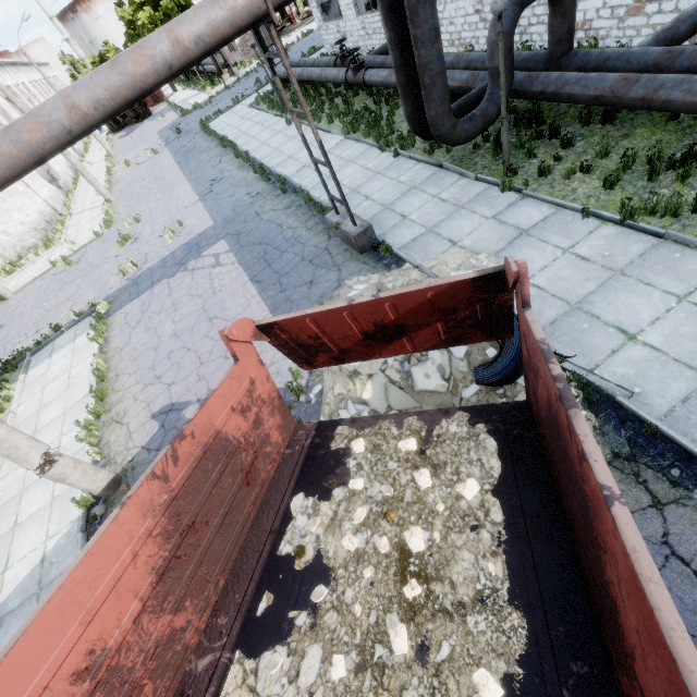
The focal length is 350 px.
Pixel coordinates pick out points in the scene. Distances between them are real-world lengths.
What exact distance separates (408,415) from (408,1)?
788cm

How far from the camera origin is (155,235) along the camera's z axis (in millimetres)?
16109

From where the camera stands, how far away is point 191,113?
105 ft

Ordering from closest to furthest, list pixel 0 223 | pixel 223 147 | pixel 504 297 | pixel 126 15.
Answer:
pixel 504 297 → pixel 223 147 → pixel 0 223 → pixel 126 15

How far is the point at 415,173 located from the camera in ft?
34.7

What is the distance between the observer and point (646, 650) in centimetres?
132

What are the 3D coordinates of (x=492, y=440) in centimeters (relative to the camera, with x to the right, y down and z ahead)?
(148, 94, 357)

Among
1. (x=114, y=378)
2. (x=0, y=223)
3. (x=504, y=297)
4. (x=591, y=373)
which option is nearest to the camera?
(x=504, y=297)

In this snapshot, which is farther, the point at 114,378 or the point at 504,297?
the point at 114,378

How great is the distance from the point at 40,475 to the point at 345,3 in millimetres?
26033

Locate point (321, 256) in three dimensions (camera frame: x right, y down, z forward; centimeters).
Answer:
(-75, -260, 983)

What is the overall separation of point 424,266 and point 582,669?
6848 mm

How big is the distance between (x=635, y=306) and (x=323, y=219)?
330 inches

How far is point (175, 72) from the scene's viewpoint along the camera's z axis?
5645 mm

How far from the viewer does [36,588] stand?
6730 millimetres

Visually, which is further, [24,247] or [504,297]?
[24,247]

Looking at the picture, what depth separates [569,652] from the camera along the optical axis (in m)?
2.14

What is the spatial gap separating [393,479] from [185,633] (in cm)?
215

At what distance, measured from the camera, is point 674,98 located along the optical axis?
6.51 m

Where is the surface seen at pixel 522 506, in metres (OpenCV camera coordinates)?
(1.47, 1.34, 2.96)

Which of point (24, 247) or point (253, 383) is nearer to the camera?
point (253, 383)

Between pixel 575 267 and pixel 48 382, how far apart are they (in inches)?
595

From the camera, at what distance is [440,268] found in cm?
766
